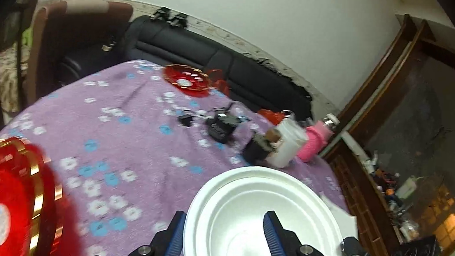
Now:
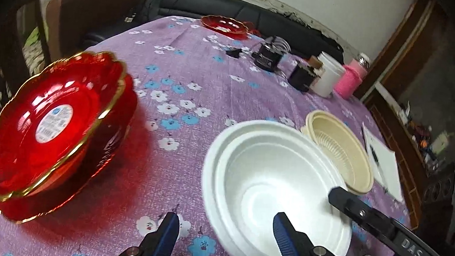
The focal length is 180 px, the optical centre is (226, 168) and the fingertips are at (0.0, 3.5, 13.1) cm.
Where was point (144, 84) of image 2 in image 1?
[78, 169]
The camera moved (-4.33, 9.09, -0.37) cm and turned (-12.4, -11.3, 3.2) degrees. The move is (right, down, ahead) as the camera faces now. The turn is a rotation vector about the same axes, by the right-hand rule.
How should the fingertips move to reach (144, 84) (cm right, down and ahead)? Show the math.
In image 1: (78, 169)
Lens distortion: too large to triangulate
Estimated depth ≈ 22.4 cm
Right of the camera ≈ -12.1 cm
Down from the camera ≈ -12.3 cm
Offset = (right, down, depth) - fingertips = (-12.1, -12.3, 22.4) - (0.0, 3.5, 13.1) = (-12.1, -15.8, 9.3) cm
Between the fingers? no
